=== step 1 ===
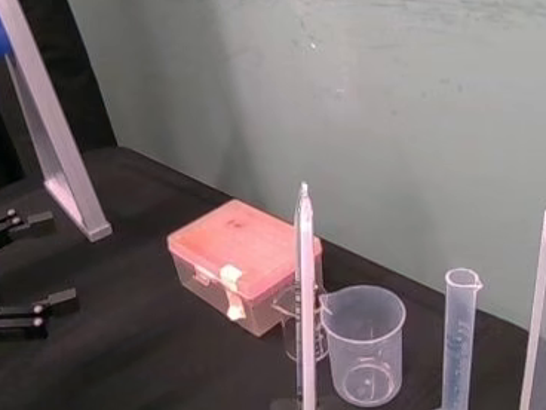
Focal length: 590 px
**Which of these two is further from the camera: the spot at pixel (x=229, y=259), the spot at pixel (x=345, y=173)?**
The spot at pixel (x=345, y=173).

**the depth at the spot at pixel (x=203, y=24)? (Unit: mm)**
1053 mm.

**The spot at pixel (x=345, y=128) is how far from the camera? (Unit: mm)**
895 mm.

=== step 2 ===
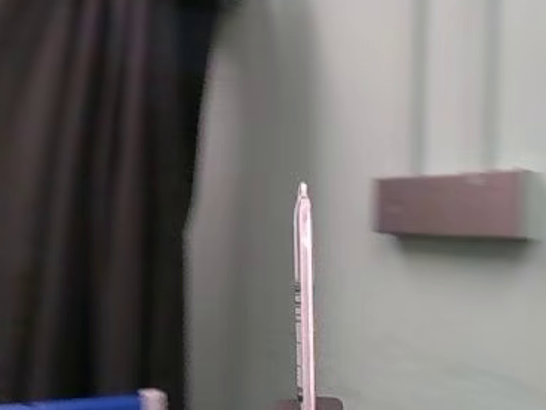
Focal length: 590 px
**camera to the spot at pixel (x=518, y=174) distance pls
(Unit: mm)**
713 mm.

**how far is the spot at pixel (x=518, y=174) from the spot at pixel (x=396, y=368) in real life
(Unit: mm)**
380 mm.

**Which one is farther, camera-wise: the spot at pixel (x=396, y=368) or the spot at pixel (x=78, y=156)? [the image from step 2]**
The spot at pixel (x=78, y=156).

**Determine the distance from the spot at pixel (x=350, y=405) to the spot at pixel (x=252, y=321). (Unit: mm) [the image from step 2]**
354 mm.

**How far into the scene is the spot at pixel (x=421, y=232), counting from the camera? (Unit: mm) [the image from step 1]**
870 mm.

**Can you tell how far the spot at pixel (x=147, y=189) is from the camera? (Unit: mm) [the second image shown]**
1055 mm.

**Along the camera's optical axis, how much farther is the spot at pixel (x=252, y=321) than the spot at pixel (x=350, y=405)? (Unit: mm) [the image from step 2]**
292 mm.

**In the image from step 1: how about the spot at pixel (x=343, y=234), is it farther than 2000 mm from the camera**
Nope.

